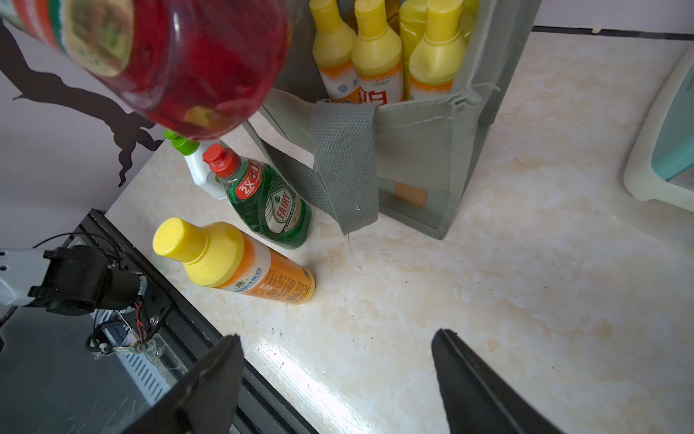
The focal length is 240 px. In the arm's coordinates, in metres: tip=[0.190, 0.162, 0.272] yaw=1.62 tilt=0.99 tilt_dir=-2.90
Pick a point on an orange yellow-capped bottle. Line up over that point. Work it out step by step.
Orange yellow-capped bottle: pixel (227, 261)
Spot straight below the gripper: (395, 351)
Gap right in the image ~ -0.114 m
Gap up in the image ~ 0.060 m
Image right, in the arm's axes = (cos(yaw), sin(yaw)) = (cos(1.62), sin(1.62)) = (-0.049, 0.999)
Image up, in the arm's axes = (-sin(yaw), cos(yaw)) = (-0.999, -0.049)
Move = gap right * image right + gap up * image up = -0.114 * (-0.049, 0.999) + 0.060 * (-0.999, -0.049) = (-0.054, -0.117) m
New position = tip + move = (0.190, 0.162) + (-0.054, -0.117) = (0.136, 0.045) m
Length of the move = sqrt((-0.054)**2 + (-0.117)**2) = 0.129 m
Already lined up (within 0.02 m)? 0.129 >= 0.02, so no
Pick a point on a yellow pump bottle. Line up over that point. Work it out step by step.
Yellow pump bottle: pixel (377, 59)
Spot straight below the gripper: (395, 351)
Gap right in the image ~ 0.025 m, after correcting for the viewing angle (in raw pixels, the point is left of the landing spot)
Gap up in the image ~ 0.241 m
Image right, in the arm's axes = (cos(yaw), sin(yaw)) = (cos(1.62), sin(1.62)) = (-0.049, 0.999)
Image up, in the arm's axes = (-sin(yaw), cos(yaw)) = (-0.999, -0.049)
Move = gap right * image right + gap up * image up = 0.025 * (-0.049, 0.999) + 0.241 * (-0.999, -0.049) = (-0.242, 0.013) m
New position = tip + move = (0.190, 0.162) + (-0.242, 0.013) = (-0.052, 0.175) m
Length of the move = sqrt((-0.242)**2 + 0.013**2) = 0.242 m
Already lined up (within 0.02 m)? 0.242 >= 0.02, so no
